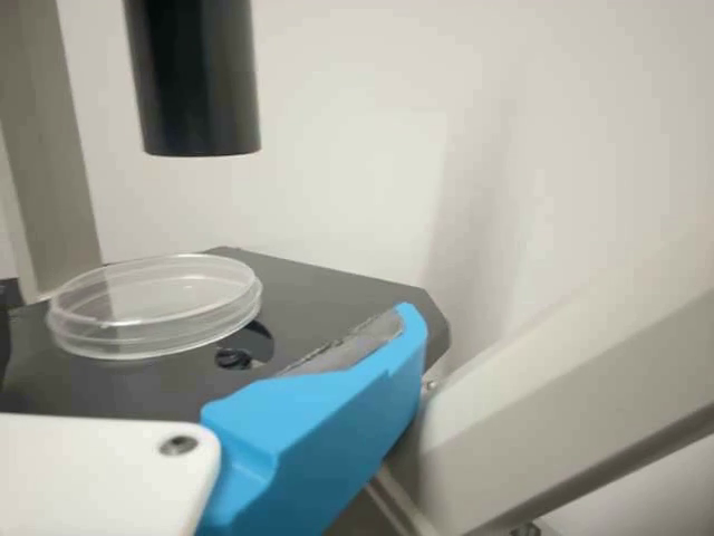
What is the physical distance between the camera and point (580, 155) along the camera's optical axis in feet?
0.933

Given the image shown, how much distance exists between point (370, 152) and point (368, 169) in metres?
0.014

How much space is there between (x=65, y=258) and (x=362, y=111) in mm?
237

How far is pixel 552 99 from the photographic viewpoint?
286 millimetres

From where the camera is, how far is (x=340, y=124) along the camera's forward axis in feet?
1.331

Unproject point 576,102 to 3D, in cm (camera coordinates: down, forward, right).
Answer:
(-9.5, 27.9, 12.7)

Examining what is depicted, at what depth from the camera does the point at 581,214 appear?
0.294 metres

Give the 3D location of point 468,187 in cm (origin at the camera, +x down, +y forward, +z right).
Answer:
(-5.7, 34.0, 8.1)

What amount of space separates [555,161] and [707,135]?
0.074 m

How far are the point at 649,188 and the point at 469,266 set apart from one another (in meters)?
0.124

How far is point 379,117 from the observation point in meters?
0.377

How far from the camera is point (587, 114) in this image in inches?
10.91

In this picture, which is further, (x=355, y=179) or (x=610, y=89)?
(x=355, y=179)

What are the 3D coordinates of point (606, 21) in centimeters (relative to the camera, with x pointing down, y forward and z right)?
(-13.3, 26.3, 13.6)

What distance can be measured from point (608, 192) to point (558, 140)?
0.042m

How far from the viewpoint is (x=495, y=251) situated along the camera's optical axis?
0.338 metres

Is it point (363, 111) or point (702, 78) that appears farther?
point (363, 111)

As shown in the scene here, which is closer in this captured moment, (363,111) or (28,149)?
(28,149)

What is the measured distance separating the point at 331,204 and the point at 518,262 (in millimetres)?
180

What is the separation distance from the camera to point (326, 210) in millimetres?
447

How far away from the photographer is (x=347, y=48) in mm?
378
